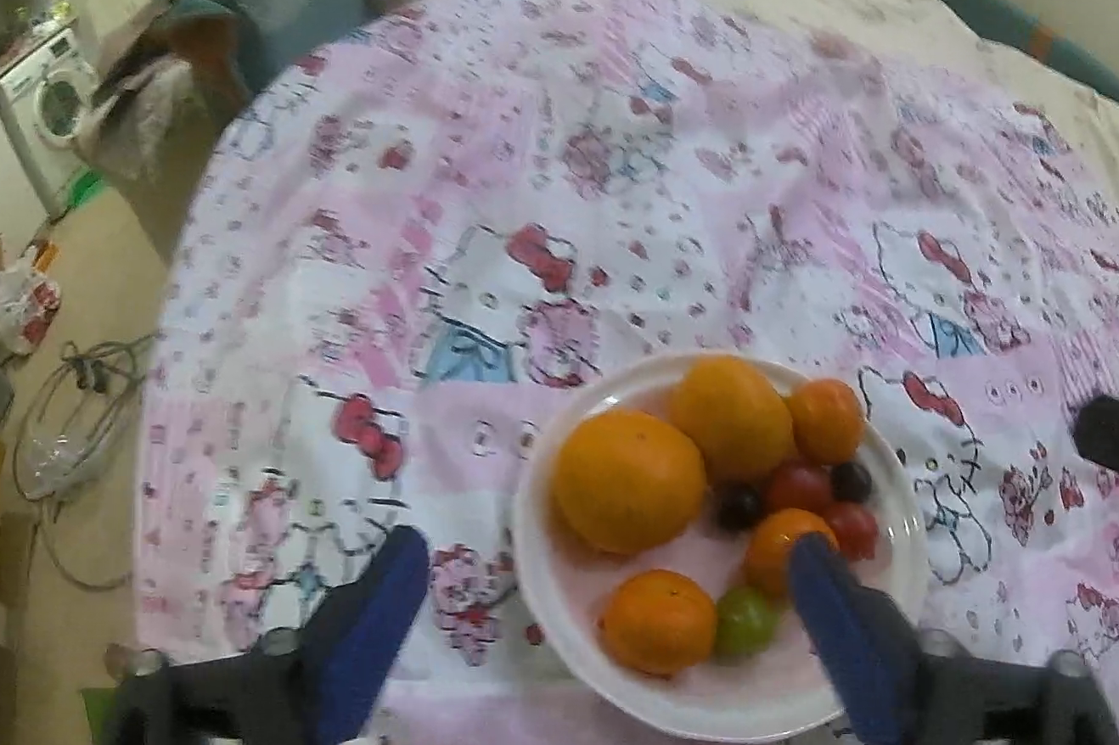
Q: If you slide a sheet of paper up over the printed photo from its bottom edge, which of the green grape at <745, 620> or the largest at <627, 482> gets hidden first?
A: the green grape
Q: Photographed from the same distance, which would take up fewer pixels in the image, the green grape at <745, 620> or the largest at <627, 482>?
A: the green grape
